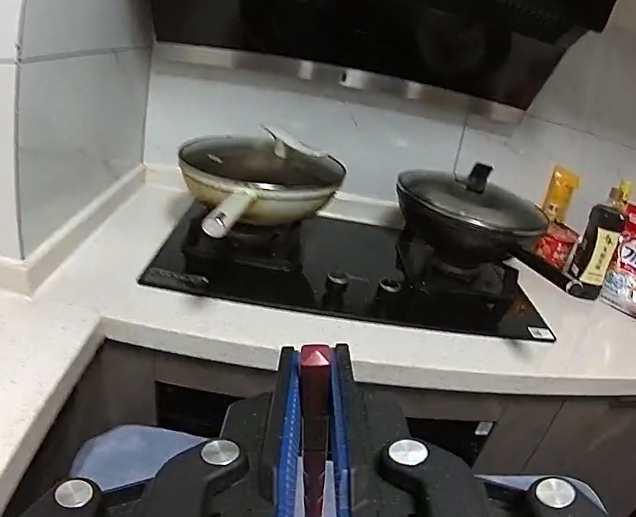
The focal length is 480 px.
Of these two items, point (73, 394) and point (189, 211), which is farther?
point (189, 211)

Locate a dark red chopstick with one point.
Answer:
[314, 476]

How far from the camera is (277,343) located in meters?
0.69

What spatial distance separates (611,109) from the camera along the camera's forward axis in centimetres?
109.9

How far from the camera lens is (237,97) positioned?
1099 mm

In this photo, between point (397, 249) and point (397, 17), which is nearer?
point (397, 17)

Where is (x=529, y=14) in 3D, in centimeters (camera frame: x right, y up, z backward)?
(41.5, 46.9, -77.7)

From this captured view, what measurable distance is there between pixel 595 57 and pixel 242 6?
35.94 inches

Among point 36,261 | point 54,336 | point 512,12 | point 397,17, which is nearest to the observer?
point 54,336

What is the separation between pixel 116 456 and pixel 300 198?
50.7 cm

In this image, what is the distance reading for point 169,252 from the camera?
86.2 cm

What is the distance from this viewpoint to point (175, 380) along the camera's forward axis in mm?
724

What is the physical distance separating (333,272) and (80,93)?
552 millimetres

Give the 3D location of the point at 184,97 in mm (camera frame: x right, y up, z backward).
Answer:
(-328, 393, -1095)

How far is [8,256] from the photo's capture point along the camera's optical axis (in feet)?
2.08

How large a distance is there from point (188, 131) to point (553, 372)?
977mm

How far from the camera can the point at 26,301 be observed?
0.64 metres

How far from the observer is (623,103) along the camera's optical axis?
42.89 inches
